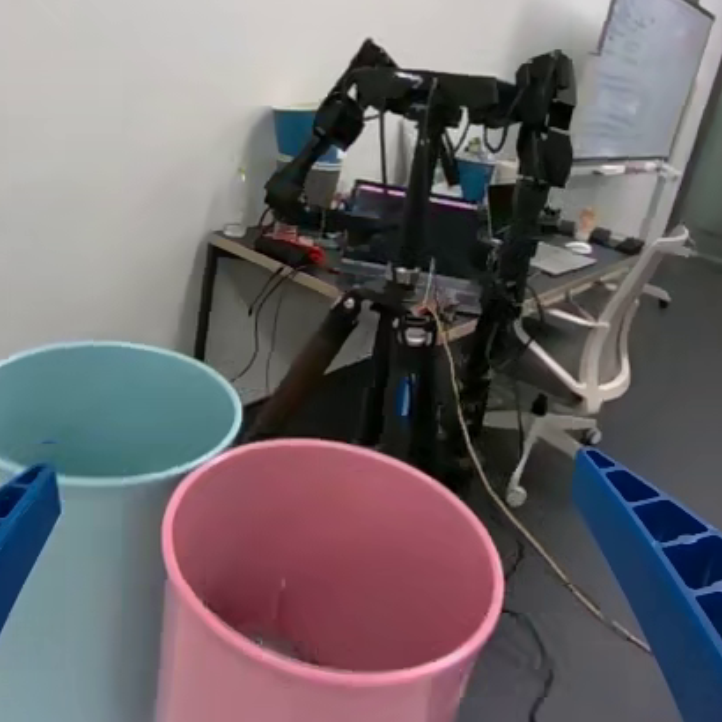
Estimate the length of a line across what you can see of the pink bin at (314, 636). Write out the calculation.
Real size: about 13.8 cm
Edge pixels: (164, 635), (477, 652)
Size in the image = sqrt((477 - 164)^2 + (652 - 635)^2) = 313 px
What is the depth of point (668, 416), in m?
2.988
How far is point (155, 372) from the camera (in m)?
0.492
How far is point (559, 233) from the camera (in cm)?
275.1
